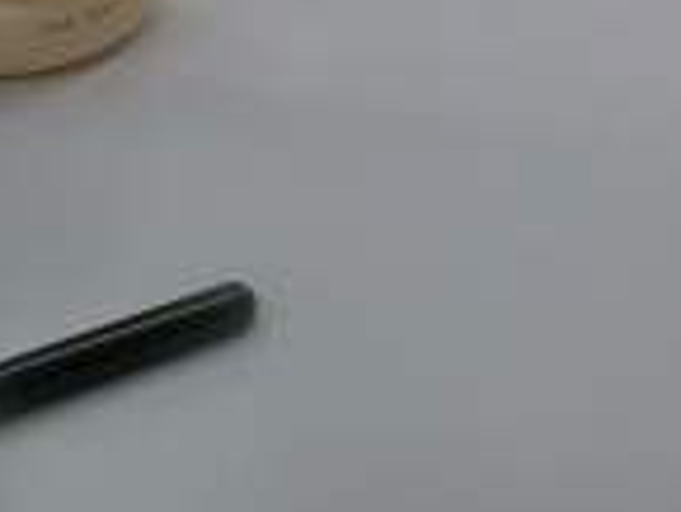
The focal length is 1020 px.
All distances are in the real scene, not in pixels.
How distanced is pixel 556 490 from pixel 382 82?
17.6 cm

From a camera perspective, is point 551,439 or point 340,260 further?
point 340,260

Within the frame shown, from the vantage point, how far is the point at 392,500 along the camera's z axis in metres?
0.213

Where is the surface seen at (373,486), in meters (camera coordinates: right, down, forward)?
(0.006, 0.047, 0.216)

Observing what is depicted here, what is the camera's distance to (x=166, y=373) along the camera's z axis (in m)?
0.244

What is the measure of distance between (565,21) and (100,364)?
0.230 meters

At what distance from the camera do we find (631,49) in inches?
14.24

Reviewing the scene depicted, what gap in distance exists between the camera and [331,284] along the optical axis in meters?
0.268

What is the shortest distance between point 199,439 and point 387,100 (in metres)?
0.154

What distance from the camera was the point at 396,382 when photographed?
0.239 m

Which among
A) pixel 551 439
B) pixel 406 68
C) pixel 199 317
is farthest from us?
pixel 406 68

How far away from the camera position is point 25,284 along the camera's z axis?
27.3 centimetres

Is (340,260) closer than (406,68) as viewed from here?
Yes

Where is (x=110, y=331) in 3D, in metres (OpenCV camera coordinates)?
(-0.056, 0.018, 0.242)

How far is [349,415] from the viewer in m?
0.232

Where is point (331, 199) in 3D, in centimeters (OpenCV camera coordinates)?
(-0.4, -1.7, 29.8)

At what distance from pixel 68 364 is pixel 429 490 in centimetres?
8.7

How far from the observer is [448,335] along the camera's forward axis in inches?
9.90

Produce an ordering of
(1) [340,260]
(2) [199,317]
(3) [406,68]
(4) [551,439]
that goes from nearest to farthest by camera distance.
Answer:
(4) [551,439], (2) [199,317], (1) [340,260], (3) [406,68]

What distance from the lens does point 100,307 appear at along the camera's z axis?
0.263m

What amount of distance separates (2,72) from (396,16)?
151mm

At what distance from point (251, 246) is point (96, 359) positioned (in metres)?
0.061
